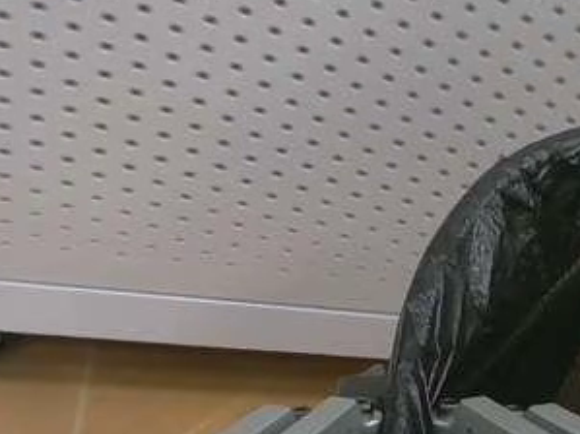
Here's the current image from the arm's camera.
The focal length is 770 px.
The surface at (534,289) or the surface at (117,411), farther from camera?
The surface at (117,411)
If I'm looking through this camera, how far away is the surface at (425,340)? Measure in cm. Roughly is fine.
20cm
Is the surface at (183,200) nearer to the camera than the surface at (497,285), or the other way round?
The surface at (497,285)
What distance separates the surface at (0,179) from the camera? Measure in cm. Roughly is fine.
46cm
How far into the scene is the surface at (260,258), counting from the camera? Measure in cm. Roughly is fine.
51cm
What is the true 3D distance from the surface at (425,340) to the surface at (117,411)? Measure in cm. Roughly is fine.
40cm
